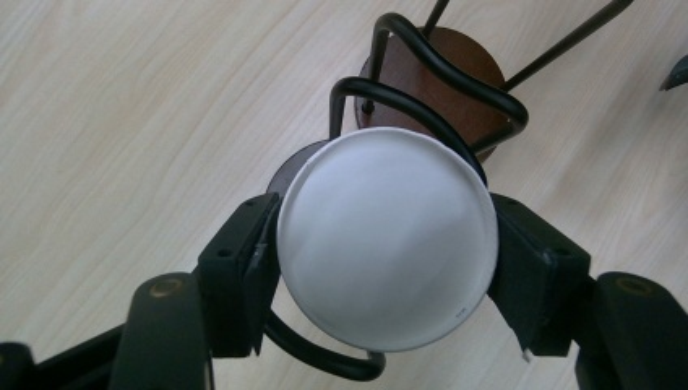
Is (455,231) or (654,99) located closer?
(455,231)

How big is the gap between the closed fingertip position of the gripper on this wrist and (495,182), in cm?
16.8

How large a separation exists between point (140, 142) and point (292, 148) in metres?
0.105

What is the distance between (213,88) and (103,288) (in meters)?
0.154

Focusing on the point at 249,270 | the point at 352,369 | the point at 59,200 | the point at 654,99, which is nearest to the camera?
the point at 249,270

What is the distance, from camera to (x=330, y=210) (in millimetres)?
83

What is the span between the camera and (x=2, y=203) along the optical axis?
9.20 inches

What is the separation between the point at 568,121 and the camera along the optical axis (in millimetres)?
255

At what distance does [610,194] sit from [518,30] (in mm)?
137

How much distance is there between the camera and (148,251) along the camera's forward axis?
0.773 ft

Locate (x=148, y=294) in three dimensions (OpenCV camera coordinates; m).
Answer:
(-0.035, 0.018, 0.063)

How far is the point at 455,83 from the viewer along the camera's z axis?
0.121 metres

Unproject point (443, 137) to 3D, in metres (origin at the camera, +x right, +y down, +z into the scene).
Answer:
(0.030, -0.018, 0.107)

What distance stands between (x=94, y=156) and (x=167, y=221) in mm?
67

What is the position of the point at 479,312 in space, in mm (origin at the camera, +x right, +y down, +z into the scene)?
(93, 81, 242)

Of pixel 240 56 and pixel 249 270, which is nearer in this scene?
pixel 249 270

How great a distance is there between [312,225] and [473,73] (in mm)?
208

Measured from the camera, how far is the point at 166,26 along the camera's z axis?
0.812 feet

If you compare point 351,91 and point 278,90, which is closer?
point 351,91

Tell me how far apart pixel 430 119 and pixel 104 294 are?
23.9 centimetres

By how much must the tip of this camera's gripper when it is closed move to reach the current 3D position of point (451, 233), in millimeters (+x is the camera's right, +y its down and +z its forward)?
(15, 1, -32)

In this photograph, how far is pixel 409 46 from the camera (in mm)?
124

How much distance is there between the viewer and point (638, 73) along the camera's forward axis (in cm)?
26.0

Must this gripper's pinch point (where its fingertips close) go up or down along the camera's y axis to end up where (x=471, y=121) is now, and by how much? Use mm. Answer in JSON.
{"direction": "up", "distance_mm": 58}

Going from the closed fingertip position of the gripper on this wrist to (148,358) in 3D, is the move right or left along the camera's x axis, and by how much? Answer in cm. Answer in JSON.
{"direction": "left", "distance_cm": 3.8}

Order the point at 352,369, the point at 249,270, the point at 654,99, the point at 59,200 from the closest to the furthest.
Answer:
the point at 249,270 < the point at 352,369 < the point at 59,200 < the point at 654,99

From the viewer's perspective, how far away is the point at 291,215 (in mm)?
84
